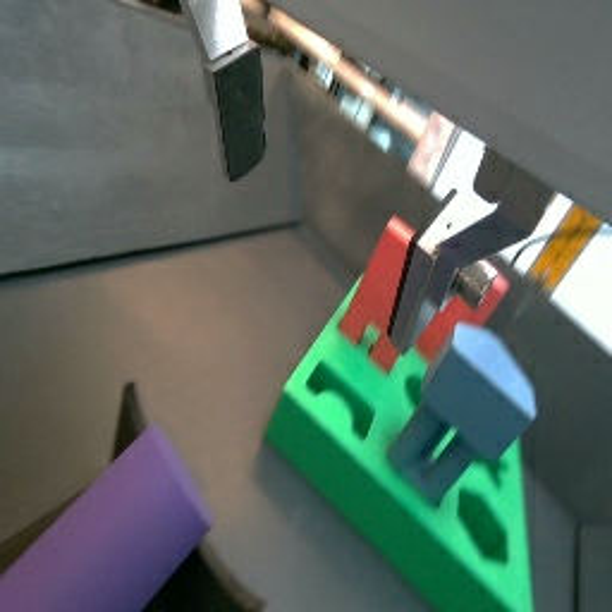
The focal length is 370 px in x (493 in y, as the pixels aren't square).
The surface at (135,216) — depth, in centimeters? I'd say 39.9 cm.
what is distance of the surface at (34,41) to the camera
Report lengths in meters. Its depth is about 0.338 m.
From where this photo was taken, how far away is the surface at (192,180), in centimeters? It's about 46.0 cm away.
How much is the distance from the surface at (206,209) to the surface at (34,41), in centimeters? 20.5 cm or so.
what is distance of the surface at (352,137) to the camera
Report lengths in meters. It's about 0.582 m away.
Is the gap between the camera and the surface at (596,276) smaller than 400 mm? no
